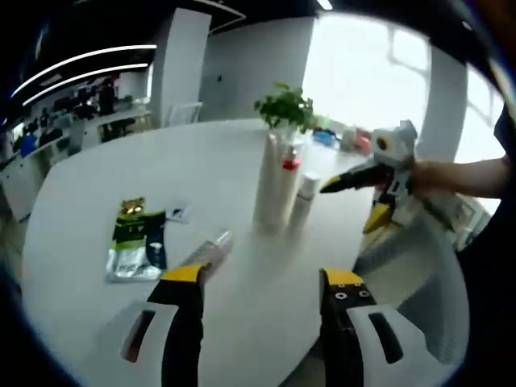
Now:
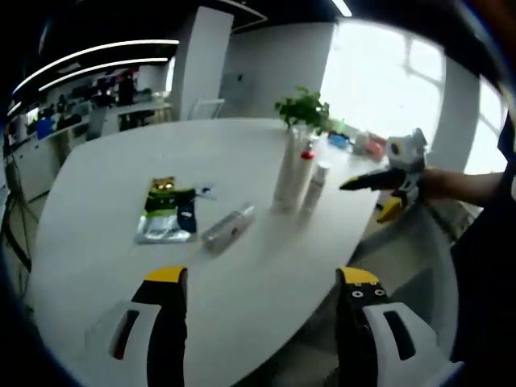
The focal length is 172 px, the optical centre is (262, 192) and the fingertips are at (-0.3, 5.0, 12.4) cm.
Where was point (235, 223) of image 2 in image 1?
[207, 256]
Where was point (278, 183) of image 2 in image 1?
[258, 200]
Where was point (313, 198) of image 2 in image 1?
[301, 214]
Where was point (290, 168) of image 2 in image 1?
[271, 182]
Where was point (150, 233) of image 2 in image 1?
[119, 270]
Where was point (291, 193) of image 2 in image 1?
[274, 211]
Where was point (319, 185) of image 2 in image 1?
[307, 200]
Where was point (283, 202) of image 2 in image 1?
[265, 223]
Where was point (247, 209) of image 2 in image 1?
[222, 236]
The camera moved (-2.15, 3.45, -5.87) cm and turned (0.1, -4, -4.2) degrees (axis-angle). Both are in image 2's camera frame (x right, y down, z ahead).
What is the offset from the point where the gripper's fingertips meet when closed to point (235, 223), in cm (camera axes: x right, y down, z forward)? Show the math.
In image 1: (207, 256)
Lens distortion: too large to triangulate
Depth by eye ≈ 29.0 cm
Right of the camera = (x - centre x) × depth / focal length = (235 - 262) × 29.0 / 172 = -4.6 cm
Down from the camera = (y - centre y) × depth / focal length = (223 - 192) × 29.0 / 172 = 5.2 cm
Offset = (right, down, depth) - fingertips = (-4.6, 5.2, 29.0) - (-0.3, 5.0, 12.4) = (-4.3, 0.2, 16.6) cm
Between the fingers? no
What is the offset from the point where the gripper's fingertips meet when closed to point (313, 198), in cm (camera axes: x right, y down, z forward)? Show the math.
In image 1: (301, 214)
Lens distortion: small
With the camera's turn undone = (301, 214) rotated by (-0.1, 4, 4.2) degrees = (312, 218)
Shift in y = 218 - 198 = 20 px
Pixels from centre = 218 - 192 = 26 px
Depth = (focal length × move down - pixels from centre × move ahead) / shift = (172 × 3.45 - 26 × (-5.87)) / 20 = (593.4 - (-152.62)) / 20 = 746.02 / 20 = 37.3 cm
Right of the camera ≈ 11.5 cm
Down from the camera ≈ 1.3 cm
Offset = (right, down, depth) - fingertips = (11.5, 1.3, 37.3) - (-0.3, 5.0, 12.4) = (11.8, -3.7, 24.9) cm
Between the fingers? no
